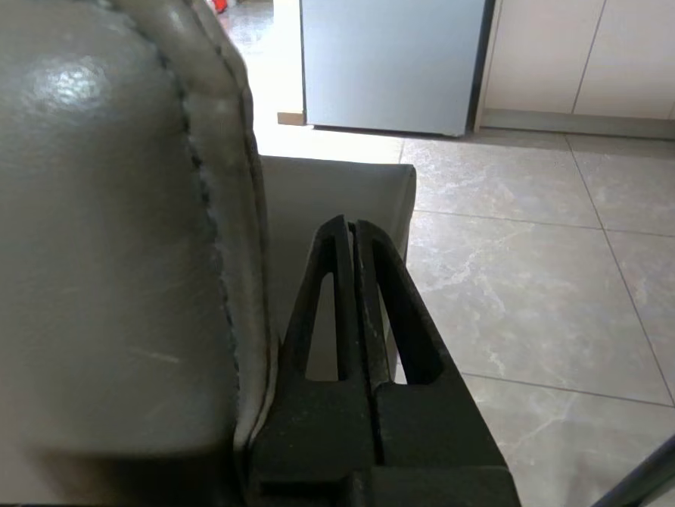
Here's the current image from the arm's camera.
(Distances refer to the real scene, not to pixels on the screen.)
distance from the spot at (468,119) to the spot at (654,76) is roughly 2 feet
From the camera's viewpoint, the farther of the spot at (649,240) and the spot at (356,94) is the spot at (356,94).
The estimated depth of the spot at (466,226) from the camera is 5 feet.
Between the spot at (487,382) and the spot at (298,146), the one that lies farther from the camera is the spot at (298,146).
